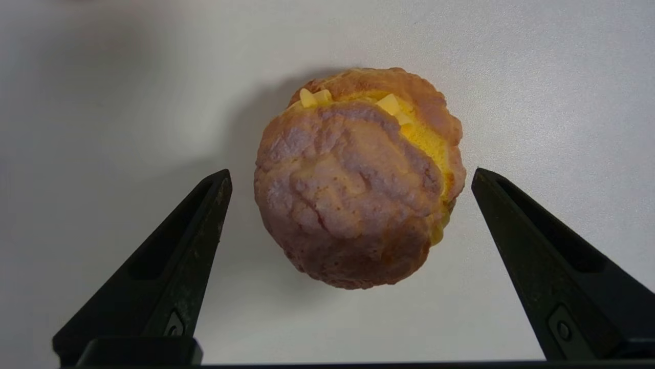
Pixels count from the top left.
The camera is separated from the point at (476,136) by 14.5 centimetres.
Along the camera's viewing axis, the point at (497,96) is 14.0 centimetres out.
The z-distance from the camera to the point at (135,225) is 16.0 centimetres.
